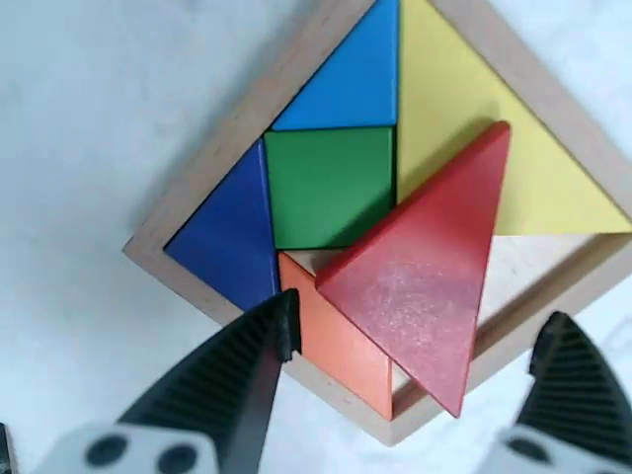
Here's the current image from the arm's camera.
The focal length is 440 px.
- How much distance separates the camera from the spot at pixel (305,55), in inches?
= 4.5
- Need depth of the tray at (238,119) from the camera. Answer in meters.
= 0.122
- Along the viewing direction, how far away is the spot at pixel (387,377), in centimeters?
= 15.6
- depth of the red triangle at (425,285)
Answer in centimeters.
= 12.8
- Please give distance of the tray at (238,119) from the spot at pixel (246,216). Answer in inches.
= 1.1
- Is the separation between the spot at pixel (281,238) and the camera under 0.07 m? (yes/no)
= no
